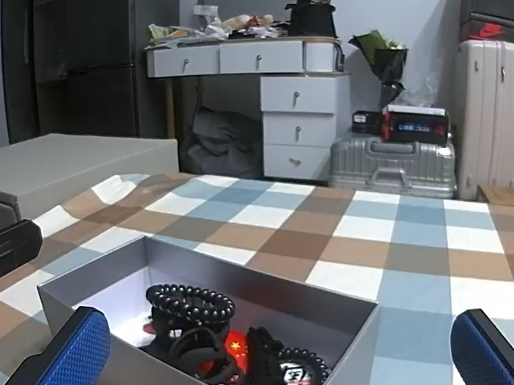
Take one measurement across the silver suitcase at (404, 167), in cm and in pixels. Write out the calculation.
True size ≈ 45.9 cm
Edges: (331, 165), (454, 169)
Size in the image = √((454 - 331)² + (169 - 165)²) = 123 px
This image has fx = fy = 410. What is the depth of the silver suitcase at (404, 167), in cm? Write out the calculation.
Depth = focal length × true size / size in the image = 410 × 45.9 / 123 = 153.0 cm
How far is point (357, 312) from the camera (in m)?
0.215
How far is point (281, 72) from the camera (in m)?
1.722
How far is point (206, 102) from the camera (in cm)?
233.8
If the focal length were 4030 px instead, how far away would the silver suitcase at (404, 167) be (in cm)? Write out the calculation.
Depth = focal length × true size / size in the image = 4030 × 45.9 / 123 = 1503.9 cm
